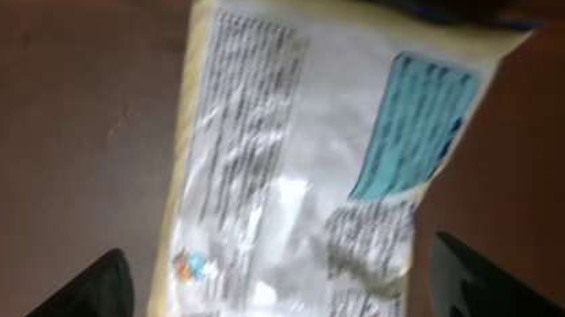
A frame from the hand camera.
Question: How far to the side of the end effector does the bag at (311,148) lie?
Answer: 1.6 cm right

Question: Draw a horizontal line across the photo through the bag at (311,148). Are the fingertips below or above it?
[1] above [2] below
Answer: [2]

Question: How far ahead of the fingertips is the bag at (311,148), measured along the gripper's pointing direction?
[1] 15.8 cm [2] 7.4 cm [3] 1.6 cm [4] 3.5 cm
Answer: [2]

